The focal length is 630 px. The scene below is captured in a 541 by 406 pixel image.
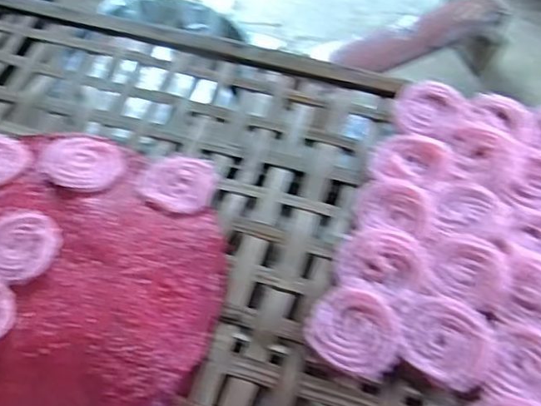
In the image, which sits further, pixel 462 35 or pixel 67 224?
pixel 462 35

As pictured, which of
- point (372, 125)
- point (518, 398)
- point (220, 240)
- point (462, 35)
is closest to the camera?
point (518, 398)

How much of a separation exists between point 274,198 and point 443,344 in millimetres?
201

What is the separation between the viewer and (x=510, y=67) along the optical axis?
1.822 meters

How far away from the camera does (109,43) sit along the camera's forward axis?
0.735m

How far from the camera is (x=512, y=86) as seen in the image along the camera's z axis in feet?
5.989

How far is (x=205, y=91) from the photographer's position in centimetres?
70.4

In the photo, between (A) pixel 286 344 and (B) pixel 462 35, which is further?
(B) pixel 462 35

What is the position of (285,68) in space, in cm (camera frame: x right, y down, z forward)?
(1.5, -15.2, 72.4)

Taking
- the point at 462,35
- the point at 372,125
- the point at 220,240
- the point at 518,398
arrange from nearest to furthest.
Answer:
the point at 518,398 → the point at 220,240 → the point at 372,125 → the point at 462,35

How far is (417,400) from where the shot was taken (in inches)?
21.28

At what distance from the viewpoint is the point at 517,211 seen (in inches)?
24.86

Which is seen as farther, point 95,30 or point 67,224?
point 95,30

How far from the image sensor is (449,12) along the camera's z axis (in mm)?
1743

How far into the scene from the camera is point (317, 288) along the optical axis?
0.581 m

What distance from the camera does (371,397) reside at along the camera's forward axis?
0.537 meters

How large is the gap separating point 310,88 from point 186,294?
283mm

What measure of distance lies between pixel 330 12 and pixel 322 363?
1.590 meters

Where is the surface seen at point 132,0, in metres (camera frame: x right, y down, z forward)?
(-0.369, -0.541, 1.641)

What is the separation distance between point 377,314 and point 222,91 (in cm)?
29.8

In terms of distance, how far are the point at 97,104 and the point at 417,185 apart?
350mm

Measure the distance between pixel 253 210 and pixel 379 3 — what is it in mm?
1521

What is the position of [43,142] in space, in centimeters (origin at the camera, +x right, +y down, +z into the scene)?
(-24.1, -6.4, 63.9)
